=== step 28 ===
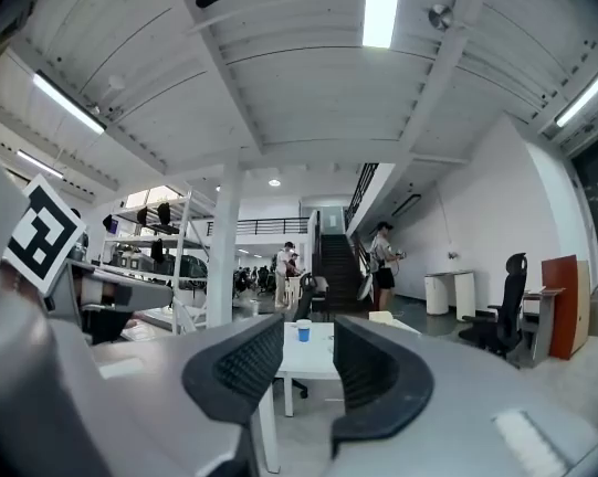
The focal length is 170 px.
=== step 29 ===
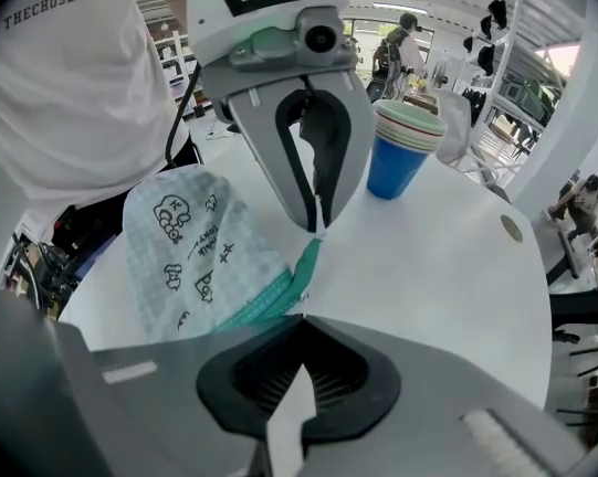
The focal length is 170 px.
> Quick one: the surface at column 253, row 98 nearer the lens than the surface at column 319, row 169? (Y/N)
Y.
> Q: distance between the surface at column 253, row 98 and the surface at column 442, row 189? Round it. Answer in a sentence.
As the crow flies, the surface at column 253, row 98 to the surface at column 442, row 189 is 0.3 m.
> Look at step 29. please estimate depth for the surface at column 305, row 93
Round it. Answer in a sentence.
Along the camera's viewing axis, the surface at column 305, row 93 is 0.1 m out.
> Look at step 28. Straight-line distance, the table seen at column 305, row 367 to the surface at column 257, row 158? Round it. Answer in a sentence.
The distance of the table seen at column 305, row 367 from the surface at column 257, row 158 is about 2.3 m.
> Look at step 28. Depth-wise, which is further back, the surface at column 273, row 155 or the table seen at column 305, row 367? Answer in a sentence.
Between the surface at column 273, row 155 and the table seen at column 305, row 367, the object deeper in the scene is the surface at column 273, row 155.
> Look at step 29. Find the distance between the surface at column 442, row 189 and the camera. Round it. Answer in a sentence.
By my estimate, the surface at column 442, row 189 is 0.2 m from the camera.
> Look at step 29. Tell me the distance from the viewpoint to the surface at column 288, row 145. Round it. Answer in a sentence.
The surface at column 288, row 145 is at a depth of 0.1 m.
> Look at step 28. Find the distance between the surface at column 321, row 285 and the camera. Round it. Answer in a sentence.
The camera's distance to the surface at column 321, row 285 comes out to 2.8 m.
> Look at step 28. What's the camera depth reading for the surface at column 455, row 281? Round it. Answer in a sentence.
Relative to the camera, the surface at column 455, row 281 sits at a depth of 1.9 m.
